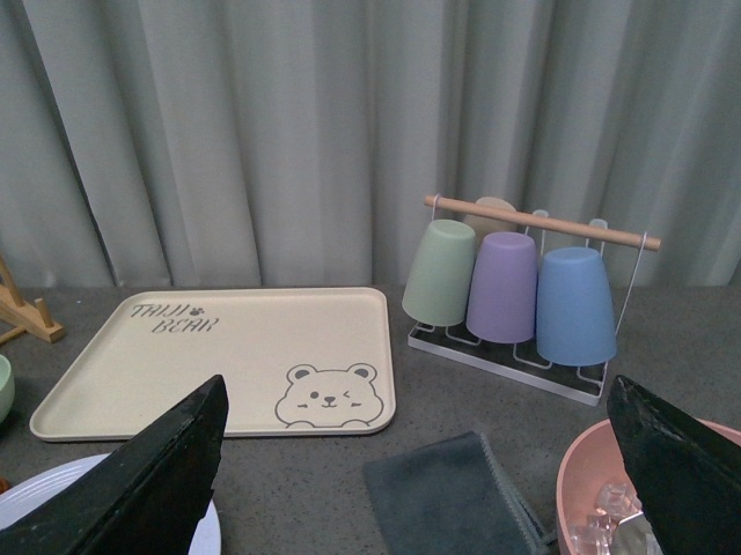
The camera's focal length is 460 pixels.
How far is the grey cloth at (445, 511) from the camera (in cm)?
39.8
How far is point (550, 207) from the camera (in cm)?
68.9
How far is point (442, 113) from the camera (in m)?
0.602
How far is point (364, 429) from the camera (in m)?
0.460
